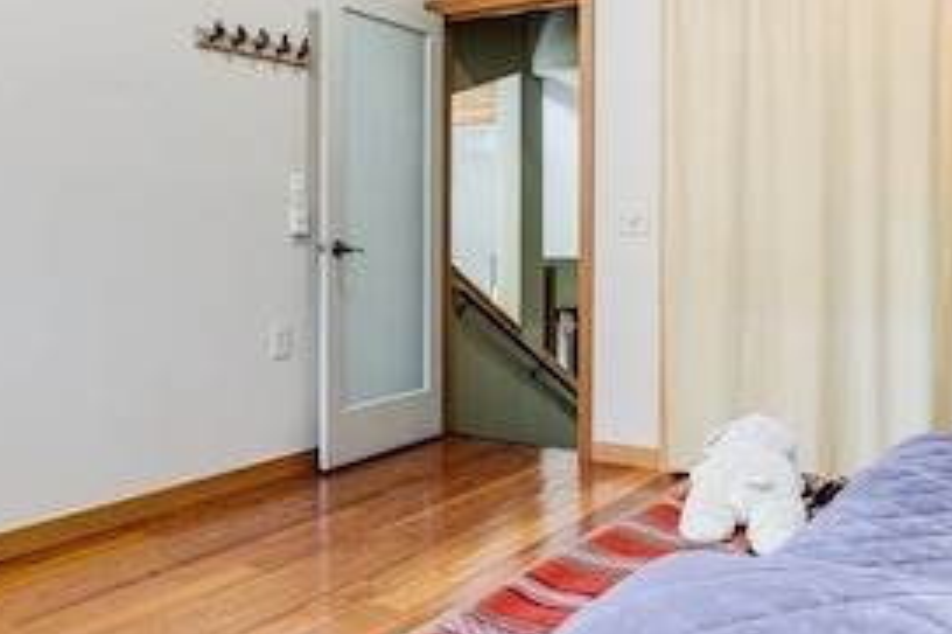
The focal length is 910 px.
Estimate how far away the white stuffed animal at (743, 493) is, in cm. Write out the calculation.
Edges: (757, 414), (757, 554)
True size: about 31.5 cm
Size in pixels = 554 - 414 = 140 px
Distance = focal length * true size / size in pixels = 910 * 31.5 / 140 = 204.8 cm
